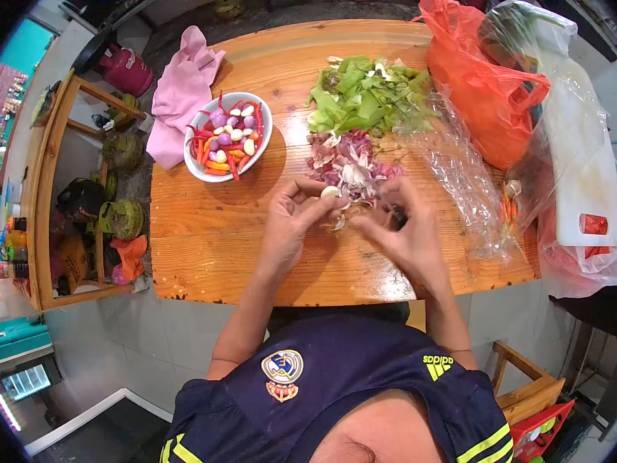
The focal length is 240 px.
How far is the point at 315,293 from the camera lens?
361 millimetres

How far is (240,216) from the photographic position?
38.6 cm

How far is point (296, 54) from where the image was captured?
1.284ft

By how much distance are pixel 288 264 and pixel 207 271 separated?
7.51 inches

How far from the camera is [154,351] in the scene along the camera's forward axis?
122.7cm

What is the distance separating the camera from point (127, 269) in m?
1.06

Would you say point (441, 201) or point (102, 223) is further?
point (102, 223)

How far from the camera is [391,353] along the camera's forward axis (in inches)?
8.37

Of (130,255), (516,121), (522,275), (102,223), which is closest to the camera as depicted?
(516,121)

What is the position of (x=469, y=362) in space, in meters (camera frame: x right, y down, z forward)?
(0.243, 0.200, 0.258)

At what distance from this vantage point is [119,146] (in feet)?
3.28

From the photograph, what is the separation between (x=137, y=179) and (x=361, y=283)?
1606 millimetres

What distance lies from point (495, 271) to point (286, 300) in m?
0.37

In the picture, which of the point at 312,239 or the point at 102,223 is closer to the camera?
the point at 312,239

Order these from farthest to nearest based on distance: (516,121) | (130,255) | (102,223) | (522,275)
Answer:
1. (130,255)
2. (102,223)
3. (522,275)
4. (516,121)

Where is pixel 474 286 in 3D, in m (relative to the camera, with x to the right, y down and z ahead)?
(0.280, 0.093, 0.323)

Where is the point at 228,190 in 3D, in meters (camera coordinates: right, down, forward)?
(-0.138, -0.071, 0.391)

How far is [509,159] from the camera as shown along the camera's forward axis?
284 millimetres

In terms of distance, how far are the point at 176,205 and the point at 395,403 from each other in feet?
1.51

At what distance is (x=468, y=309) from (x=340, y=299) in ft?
3.45

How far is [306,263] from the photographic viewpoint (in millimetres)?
364

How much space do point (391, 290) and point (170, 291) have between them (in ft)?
1.33
